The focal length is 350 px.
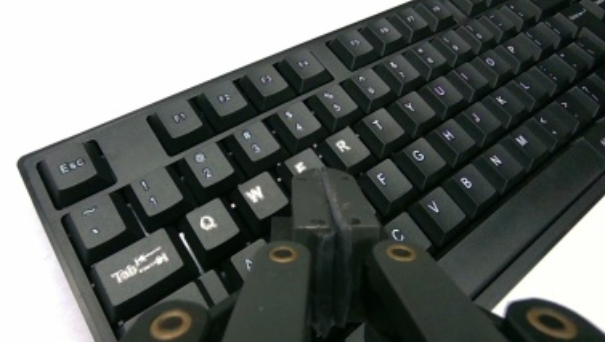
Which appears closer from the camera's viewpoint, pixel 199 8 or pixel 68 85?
pixel 68 85

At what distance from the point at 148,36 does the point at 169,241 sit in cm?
11.7

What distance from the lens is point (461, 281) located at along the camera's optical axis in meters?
0.11

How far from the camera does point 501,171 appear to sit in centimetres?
14.0

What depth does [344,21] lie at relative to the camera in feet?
0.66

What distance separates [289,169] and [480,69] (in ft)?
0.36

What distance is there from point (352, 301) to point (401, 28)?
0.14 metres

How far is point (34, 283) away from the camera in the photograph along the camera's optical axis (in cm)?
11.0

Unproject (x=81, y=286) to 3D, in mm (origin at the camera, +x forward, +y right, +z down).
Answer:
(98, -64, 33)

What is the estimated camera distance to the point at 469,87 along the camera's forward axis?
15.9 cm

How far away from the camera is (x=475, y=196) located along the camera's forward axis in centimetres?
13.1

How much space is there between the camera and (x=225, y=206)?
113 millimetres

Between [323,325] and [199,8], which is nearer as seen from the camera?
[323,325]

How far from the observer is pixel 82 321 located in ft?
0.35

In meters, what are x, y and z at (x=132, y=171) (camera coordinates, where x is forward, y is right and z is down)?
(0.116, -0.057, 0.000)

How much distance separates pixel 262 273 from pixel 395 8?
164 millimetres

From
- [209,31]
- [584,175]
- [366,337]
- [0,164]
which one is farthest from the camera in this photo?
[209,31]

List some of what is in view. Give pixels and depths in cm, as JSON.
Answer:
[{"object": "keys", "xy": [450, 134], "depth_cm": 14.3}]
